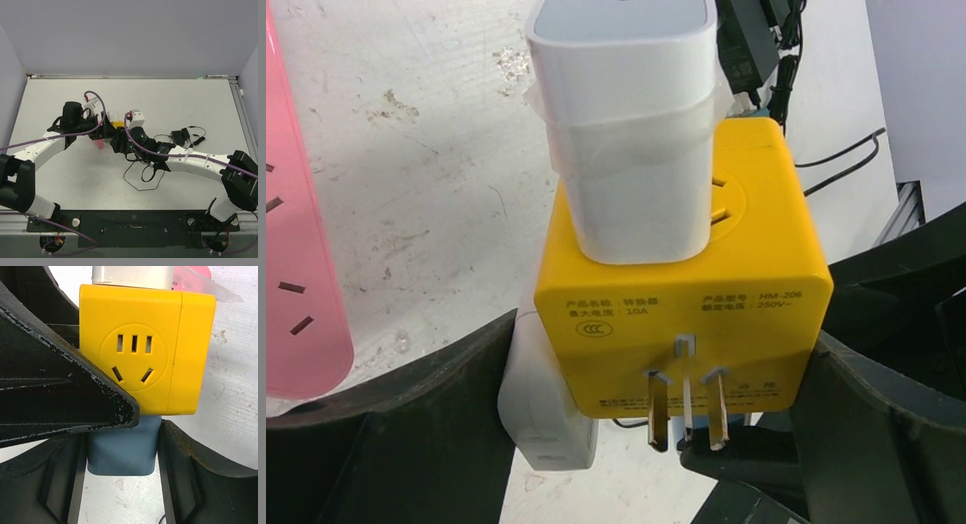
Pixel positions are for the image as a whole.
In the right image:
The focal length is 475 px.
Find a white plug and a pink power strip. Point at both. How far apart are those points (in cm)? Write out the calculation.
White plug: pixel (542, 409), depth ~ 11.0 cm
Pink power strip: pixel (269, 197), depth ~ 15.5 cm
Offset across the image ~ 11.8 cm
Depth offset = 15.5 - 11.0 = 4.5 cm
Total distance = sqrt(offset across the image**2 + depth offset**2) = sqrt(11.8**2 + 4.5**2) = 12.6 cm
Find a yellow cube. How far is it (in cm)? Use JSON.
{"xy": [684, 296], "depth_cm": 9.3}
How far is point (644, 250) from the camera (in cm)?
8.9
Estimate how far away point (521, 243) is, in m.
0.258
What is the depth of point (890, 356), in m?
0.179
